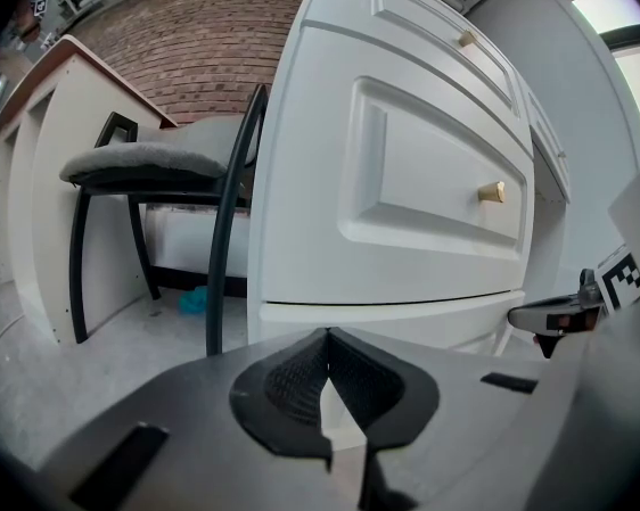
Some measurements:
Pixel x=410, y=319 is at a depth of 0.130 meters.
The segment joining pixel x=259, y=266 and the bottom drawer located at x=391, y=320 has a length of 0.107 meters.
The range from the camera to the bottom drawer located at x=391, y=320 is 0.128 meters.
The depth of pixel x=396, y=120 is 0.100 meters.
